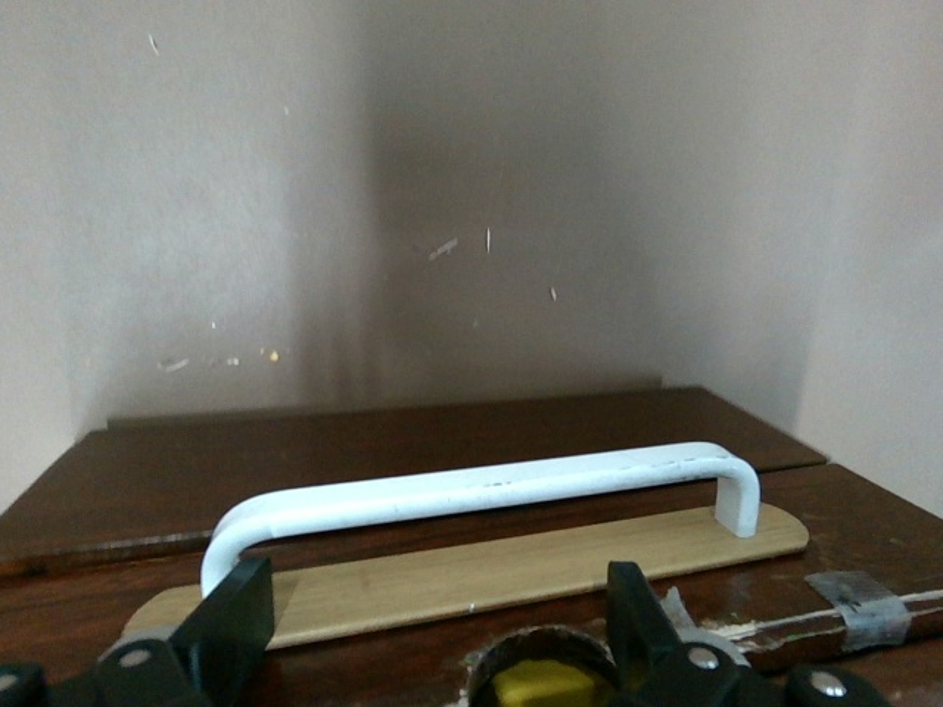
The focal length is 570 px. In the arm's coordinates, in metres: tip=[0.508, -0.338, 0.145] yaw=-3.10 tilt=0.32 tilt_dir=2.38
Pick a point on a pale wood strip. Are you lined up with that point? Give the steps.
Pale wood strip: at (500, 573)
Going straight down, the gripper lands at: (440, 575)
Gap right in the picture ~ 0.018 m
Gap up in the picture ~ -0.002 m
Picture right, in the arm's axes = (cos(yaw), sin(yaw)) = (cos(-3.10), sin(-3.10)) = (-0.999, -0.042)
Picture up, in the arm's axes = (-sin(yaw), cos(yaw)) = (0.042, -0.999)
Move = gap right * picture right + gap up * picture up = 0.018 * (-0.999, -0.042) + (-0.002) * (0.042, -0.999) = (-0.018, 0.001) m
New position = tip + move = (0.508, -0.338) + (-0.018, 0.001) = (0.490, -0.337) m
Distance to move = sqrt((-0.018)**2 + 0.001**2) = 0.018 m
Lined up (within 0.02 m)? 0.018 < 0.02, so yes
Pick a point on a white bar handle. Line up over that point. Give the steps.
White bar handle: at (488, 494)
Going straight down, the gripper lands at: (440, 575)
Gap right in the picture ~ 0.015 m
Gap up in the picture ~ 0.024 m
Picture right, in the arm's axes = (cos(yaw), sin(yaw)) = (cos(-3.10), sin(-3.10)) = (-0.999, -0.042)
Picture up, in the arm's axes = (-sin(yaw), cos(yaw)) = (0.042, -0.999)
Move = gap right * picture right + gap up * picture up = 0.015 * (-0.999, -0.042) + 0.024 * (0.042, -0.999) = (-0.014, -0.025) m
New position = tip + move = (0.508, -0.338) + (-0.014, -0.025) = (0.494, -0.363) m
Distance to move = sqrt((-0.014)**2 + (-0.025)**2) = 0.029 m
Lined up to begin with (within 0.02 m)? 0.029 >= 0.02, so no
